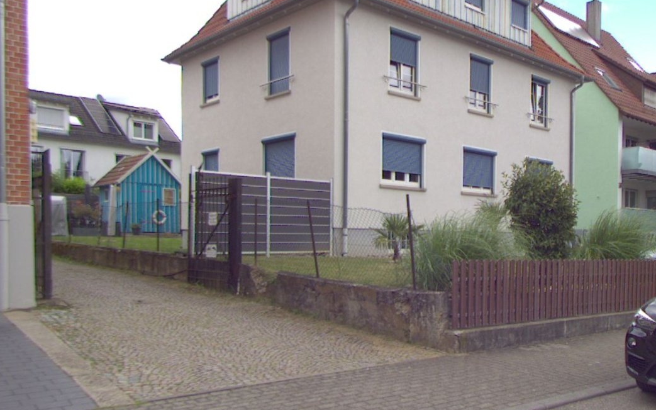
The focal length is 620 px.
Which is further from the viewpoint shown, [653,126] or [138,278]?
[653,126]

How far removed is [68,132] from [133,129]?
4772mm

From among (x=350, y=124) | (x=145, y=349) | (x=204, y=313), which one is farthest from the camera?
(x=350, y=124)

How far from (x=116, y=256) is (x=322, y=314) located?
326 inches

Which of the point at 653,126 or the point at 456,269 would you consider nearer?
the point at 456,269

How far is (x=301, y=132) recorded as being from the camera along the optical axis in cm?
1722

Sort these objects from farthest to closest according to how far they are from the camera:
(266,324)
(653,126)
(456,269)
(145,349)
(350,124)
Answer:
1. (653,126)
2. (350,124)
3. (266,324)
4. (456,269)
5. (145,349)

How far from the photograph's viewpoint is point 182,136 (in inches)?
905

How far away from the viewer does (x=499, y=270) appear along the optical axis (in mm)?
8226

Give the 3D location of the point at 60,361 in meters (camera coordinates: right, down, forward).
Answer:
(-2.64, 1.52, 6.56)

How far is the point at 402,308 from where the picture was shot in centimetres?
836

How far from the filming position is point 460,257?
8.80m

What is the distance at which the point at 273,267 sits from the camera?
11.1m

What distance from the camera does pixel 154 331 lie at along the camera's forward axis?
27.9 ft

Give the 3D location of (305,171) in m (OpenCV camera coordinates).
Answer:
(-0.56, -0.85, 17.02)

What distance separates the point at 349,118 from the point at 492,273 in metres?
8.93

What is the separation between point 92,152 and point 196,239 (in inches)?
1404

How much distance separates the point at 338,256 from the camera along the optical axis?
14.0 metres

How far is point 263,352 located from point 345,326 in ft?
6.40

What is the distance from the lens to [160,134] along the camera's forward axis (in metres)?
49.8

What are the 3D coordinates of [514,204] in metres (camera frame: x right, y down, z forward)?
(3.35, -0.03, 10.94)

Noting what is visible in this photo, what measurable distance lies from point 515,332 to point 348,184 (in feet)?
28.2

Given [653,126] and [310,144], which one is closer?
[310,144]
